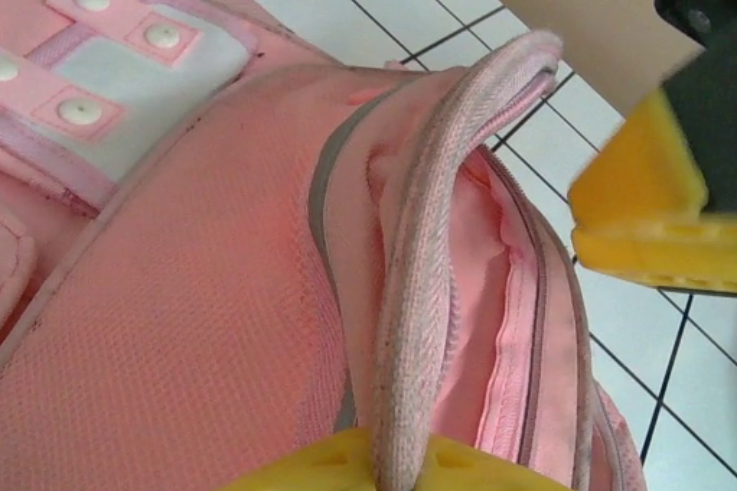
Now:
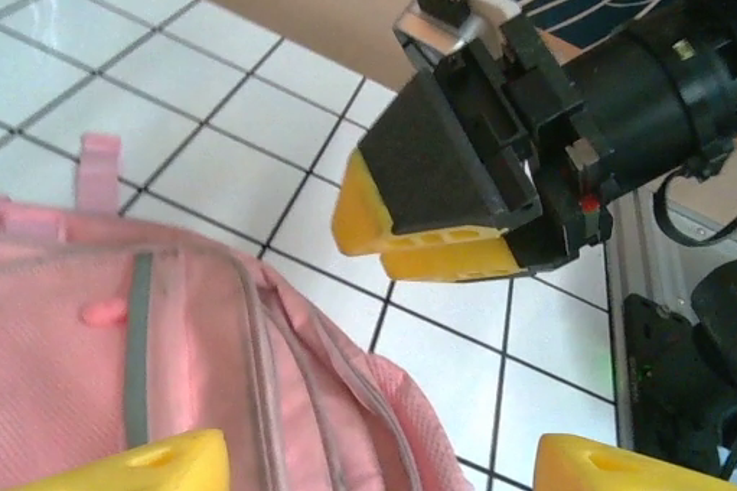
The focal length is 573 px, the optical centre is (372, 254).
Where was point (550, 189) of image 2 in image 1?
out of view
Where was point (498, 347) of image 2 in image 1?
[654, 389]
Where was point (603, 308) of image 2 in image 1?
out of view
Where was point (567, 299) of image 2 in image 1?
[736, 371]
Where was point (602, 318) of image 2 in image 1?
out of view
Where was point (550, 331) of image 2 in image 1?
[712, 397]
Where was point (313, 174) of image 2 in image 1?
[504, 144]
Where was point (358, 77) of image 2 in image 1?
[565, 67]
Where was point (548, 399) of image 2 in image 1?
[699, 470]
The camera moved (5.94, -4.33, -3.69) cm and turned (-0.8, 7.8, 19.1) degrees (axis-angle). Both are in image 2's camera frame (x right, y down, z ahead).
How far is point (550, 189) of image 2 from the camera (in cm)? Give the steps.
Same point in image 1: out of view, so can't triangulate
Depth by eye ≈ 21.0 cm
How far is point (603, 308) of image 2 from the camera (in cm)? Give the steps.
Same point in image 1: out of view, so can't triangulate
Depth by eye ≈ 52.3 cm
